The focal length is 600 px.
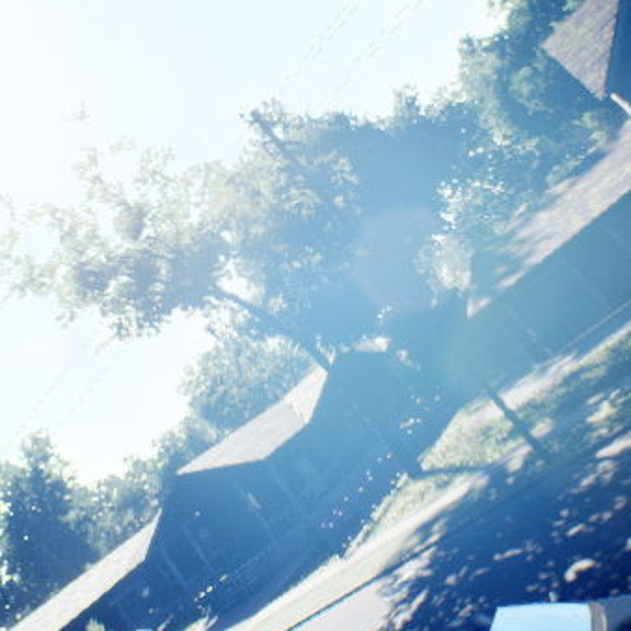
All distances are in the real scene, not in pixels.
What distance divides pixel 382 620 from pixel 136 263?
59.8ft

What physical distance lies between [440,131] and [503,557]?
48.9 metres

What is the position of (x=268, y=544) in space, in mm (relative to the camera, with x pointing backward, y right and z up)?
(-33053, -2452, -11422)

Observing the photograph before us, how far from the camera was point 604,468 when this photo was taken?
12.9 metres

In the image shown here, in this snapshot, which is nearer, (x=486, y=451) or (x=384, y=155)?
(x=486, y=451)

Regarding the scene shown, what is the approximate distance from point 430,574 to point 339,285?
13.9 m

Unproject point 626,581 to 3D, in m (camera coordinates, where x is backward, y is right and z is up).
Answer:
(-9.09, 4.28, -3.56)

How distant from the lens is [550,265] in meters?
26.4

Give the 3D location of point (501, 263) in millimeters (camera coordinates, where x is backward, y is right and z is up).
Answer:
(-28588, 8845, 2690)

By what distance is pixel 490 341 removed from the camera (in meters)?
44.7

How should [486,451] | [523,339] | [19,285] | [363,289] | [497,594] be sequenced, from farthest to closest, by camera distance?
[363,289] → [523,339] → [19,285] → [486,451] → [497,594]

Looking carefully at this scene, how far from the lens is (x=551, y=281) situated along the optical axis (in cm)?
2659

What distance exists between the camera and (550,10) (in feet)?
188

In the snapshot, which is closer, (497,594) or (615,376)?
(497,594)

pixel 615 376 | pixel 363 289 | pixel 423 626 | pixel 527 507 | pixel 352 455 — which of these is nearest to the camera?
pixel 423 626

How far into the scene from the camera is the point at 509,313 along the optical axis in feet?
91.3

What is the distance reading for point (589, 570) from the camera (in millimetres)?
10056

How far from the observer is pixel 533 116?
192 feet

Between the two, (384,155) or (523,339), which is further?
(384,155)

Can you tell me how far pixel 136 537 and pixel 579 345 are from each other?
49289mm

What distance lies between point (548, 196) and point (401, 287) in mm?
17401

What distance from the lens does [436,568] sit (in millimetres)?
15159

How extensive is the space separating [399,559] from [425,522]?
1.68m
